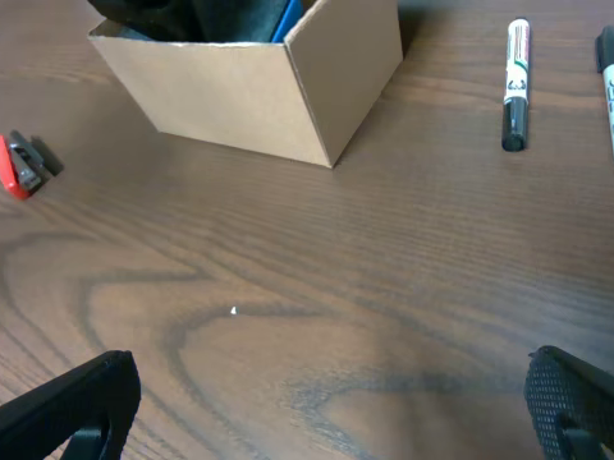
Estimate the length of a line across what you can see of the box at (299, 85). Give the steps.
Real size ≈ 21.2 cm
Endpoints: (135, 100), (389, 77)
Apparent size = sqrt((389 - 135)^2 + (100 - 77)^2) = 255 px
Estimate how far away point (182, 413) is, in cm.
22.0
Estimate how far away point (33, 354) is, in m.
0.27
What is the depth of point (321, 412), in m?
0.20
